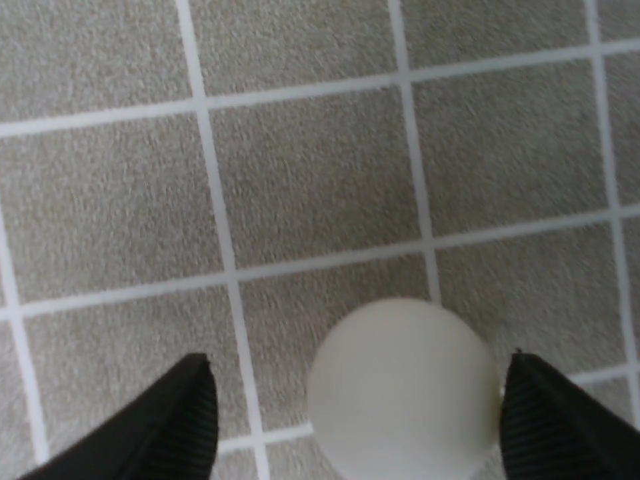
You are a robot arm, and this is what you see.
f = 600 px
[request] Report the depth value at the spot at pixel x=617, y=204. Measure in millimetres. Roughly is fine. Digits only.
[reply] 147
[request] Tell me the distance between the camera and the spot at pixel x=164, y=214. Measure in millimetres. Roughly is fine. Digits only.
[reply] 140
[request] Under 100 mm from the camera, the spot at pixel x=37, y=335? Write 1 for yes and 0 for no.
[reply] 0
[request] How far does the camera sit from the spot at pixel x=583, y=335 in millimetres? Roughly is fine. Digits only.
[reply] 148
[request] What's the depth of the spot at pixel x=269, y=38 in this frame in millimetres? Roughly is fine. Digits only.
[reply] 141
